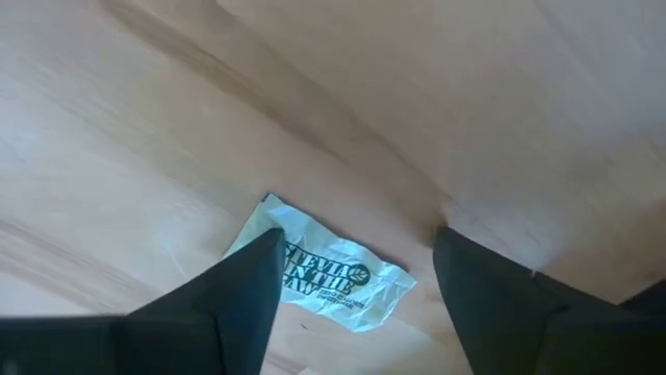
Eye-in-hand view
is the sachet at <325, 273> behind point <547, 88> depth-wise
yes
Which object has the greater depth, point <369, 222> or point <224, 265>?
point <369, 222>
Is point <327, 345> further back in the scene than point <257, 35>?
yes
